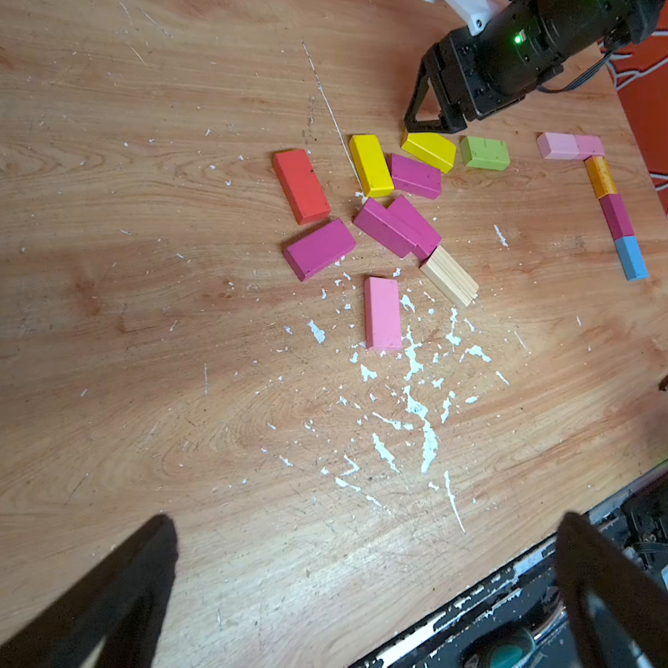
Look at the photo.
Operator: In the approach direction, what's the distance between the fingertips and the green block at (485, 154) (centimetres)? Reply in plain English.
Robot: The remaining forward travel before the fingers are even with the green block at (485, 154) is 41 cm.
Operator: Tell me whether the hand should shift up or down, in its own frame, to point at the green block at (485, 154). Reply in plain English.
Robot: In the gripper's own frame, pointing straight at the green block at (485, 154) requires the gripper to move up.
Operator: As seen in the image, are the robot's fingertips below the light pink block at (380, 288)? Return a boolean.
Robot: True.
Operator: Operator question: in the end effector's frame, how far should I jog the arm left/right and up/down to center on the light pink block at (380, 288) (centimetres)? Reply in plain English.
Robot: Aligning the claw with the light pink block at (380, 288) in the gripper's own frame takes 1 cm right and 4 cm down.
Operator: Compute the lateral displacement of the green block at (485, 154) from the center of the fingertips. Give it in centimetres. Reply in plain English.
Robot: Relative to the jaws, the side-to-side position of the green block at (485, 154) is 14 cm right.
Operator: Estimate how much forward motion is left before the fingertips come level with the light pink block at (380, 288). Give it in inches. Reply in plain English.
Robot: Along the gripper's pointing direction, the light pink block at (380, 288) lies ahead of the fingertips by 10 in.
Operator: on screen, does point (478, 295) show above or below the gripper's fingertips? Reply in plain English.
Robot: Point (478, 295) appears above the gripper's fingertips in the shot.
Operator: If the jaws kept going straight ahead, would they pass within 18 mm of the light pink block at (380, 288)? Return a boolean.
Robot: false
